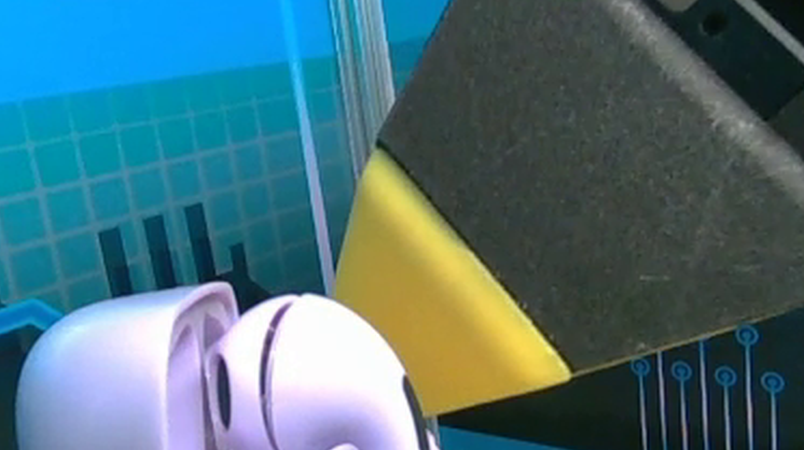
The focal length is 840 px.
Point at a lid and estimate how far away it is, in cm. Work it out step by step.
Pixel: (113, 425)
Edge pixels: (18, 403), (209, 423)
Span in the image = √((209 - 18)² + (423 - 403)²) = 192 px
True span ≈ 1.5 cm
Depth = focal length × true span / span in the image = 840 × 1.5 / 192 = 6.6 cm
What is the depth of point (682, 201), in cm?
8.9
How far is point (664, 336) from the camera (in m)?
0.09
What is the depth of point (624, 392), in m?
0.77
